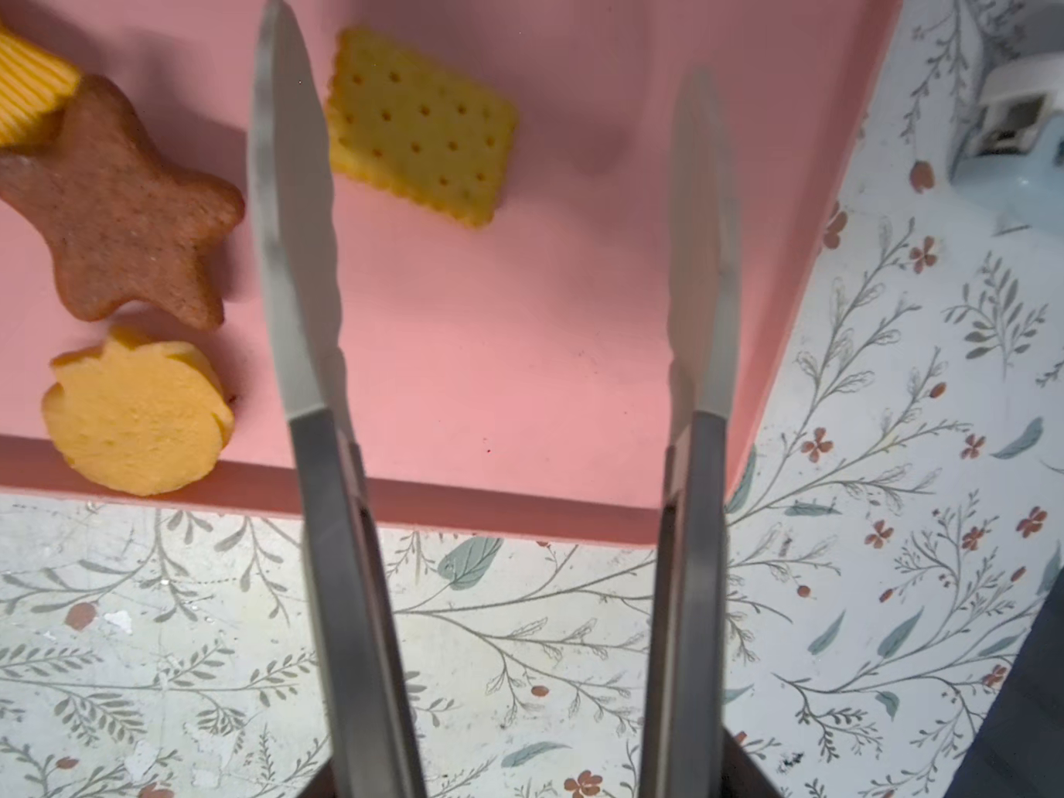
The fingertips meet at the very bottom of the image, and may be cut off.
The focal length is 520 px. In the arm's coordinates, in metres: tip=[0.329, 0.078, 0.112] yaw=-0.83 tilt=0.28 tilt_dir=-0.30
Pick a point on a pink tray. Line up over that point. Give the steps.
Pink tray: at (504, 326)
Spot straight below the gripper: (487, 529)
Offset right in the image ≈ 0.009 m
Offset up in the image ≈ 0.063 m
Image right, in the arm's axes = (cos(yaw), sin(yaw)) = (cos(-0.83), sin(-0.83)) = (0.675, -0.738)
Image up, in the arm's axes = (-sin(yaw), cos(yaw)) = (0.738, 0.675)
Move = offset right × image right + offset up × image up = 0.009 × (0.675, -0.738) + 0.063 × (0.738, 0.675) = (0.053, 0.036) m
New position = tip + move = (0.329, 0.078) + (0.053, 0.036) = (0.382, 0.114) m
Length of the move = √(0.053² + 0.036²) = 0.064 m
Already lined up (within 0.02 m)? 0.064 ≥ 0.02, so no
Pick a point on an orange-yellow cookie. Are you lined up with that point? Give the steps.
Orange-yellow cookie: at (138, 417)
Spot straight below the gripper: (487, 529)
Offset right in the image ≈ -0.093 m
Offset up in the image ≈ 0.043 m
Image right, in the arm's axes = (cos(yaw), sin(yaw)) = (cos(-0.83), sin(-0.83)) = (0.675, -0.738)
Image up, in the arm's axes = (-sin(yaw), cos(yaw)) = (0.738, 0.675)
Move = offset right × image right + offset up × image up = -0.093 × (0.675, -0.738) + 0.043 × (0.738, 0.675) = (-0.031, 0.098) m
New position = tip + move = (0.329, 0.078) + (-0.031, 0.098) = (0.298, 0.176) m
Length of the move = √((-0.031)² + 0.098²) = 0.103 m
Lined up (within 0.02 m)? 0.103 ≥ 0.02, so no
